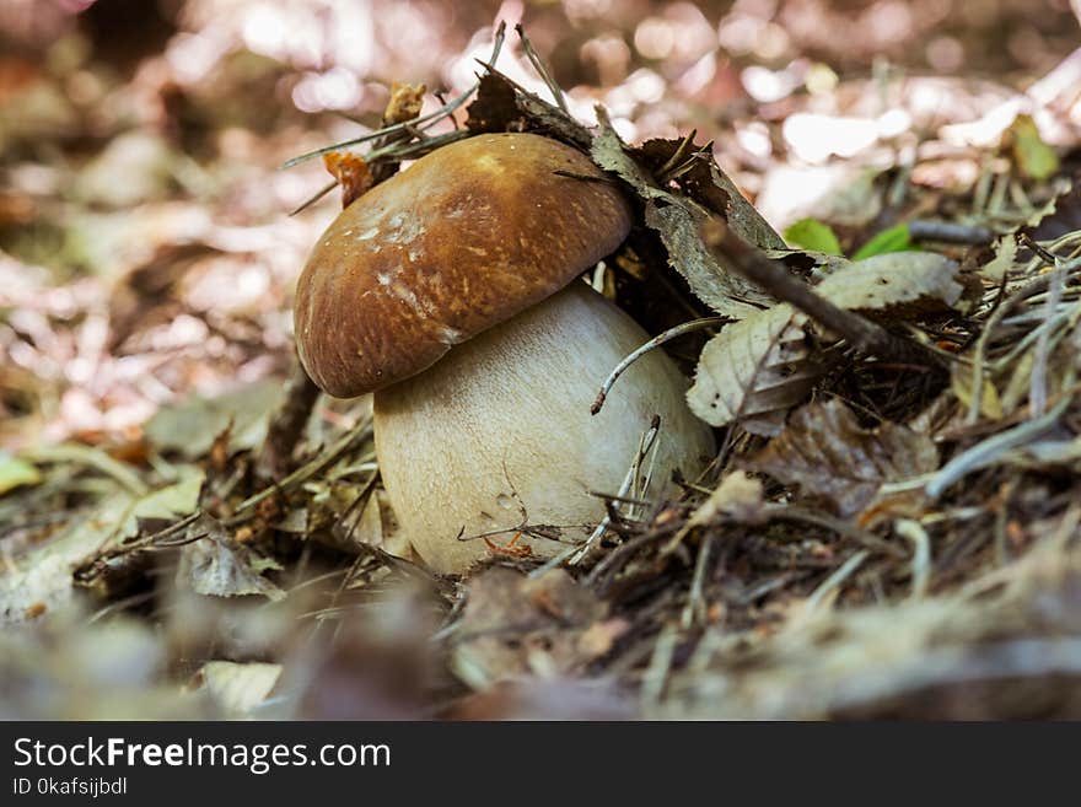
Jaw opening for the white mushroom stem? 80 mm or so.
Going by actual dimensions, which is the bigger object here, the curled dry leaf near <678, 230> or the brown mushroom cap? That would be the brown mushroom cap.
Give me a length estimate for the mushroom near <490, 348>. Maybe 104 mm.
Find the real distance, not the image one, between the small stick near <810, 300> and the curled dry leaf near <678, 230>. My estimate is 77 mm.
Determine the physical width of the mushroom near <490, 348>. About 74 mm across.
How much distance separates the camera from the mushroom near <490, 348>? About 358 mm from the camera.
